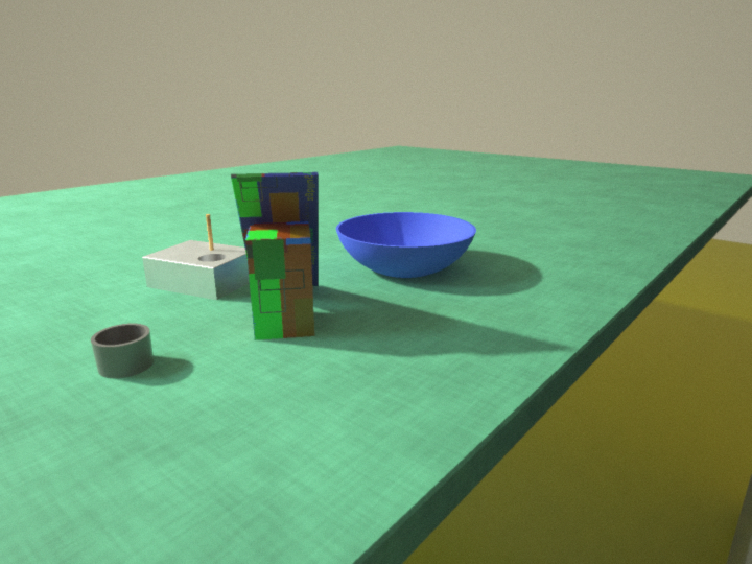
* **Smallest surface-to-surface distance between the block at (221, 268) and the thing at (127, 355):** 117 millimeters
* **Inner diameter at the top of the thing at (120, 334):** 35 millimeters
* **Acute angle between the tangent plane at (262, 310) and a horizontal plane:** 90 degrees
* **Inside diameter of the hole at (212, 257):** 29 millimeters
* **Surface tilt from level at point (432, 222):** 67 degrees
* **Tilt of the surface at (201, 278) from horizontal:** 90 degrees
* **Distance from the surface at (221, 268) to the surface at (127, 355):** 164 millimeters
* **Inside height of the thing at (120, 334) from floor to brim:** 21 millimeters
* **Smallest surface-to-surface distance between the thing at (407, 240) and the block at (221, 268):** 90 millimeters
